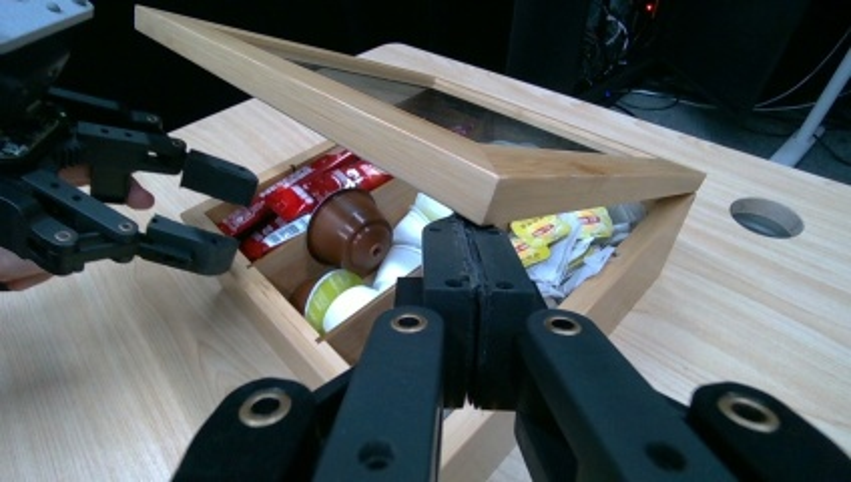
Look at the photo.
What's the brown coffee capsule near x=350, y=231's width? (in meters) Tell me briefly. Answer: The real-world width of the brown coffee capsule near x=350, y=231 is close to 0.046 m.
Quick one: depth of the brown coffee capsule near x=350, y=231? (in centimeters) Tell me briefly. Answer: The distance from the camera to the brown coffee capsule near x=350, y=231 is 24.6 cm.
